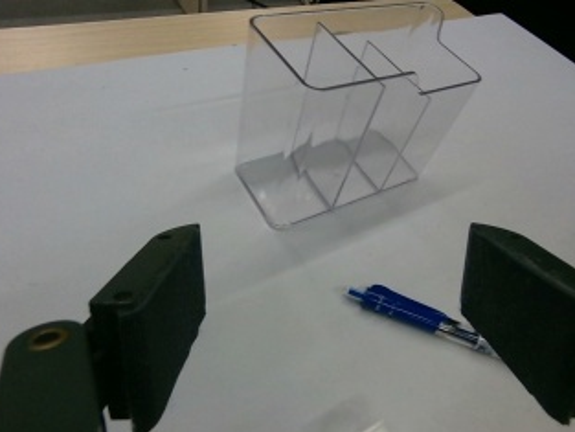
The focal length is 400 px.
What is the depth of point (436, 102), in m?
0.220
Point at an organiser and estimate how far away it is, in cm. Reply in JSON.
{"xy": [359, 85], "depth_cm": 17.4}
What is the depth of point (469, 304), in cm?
9.5
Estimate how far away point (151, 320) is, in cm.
6.8
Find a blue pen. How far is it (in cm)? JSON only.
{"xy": [377, 298], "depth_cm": 21.7}
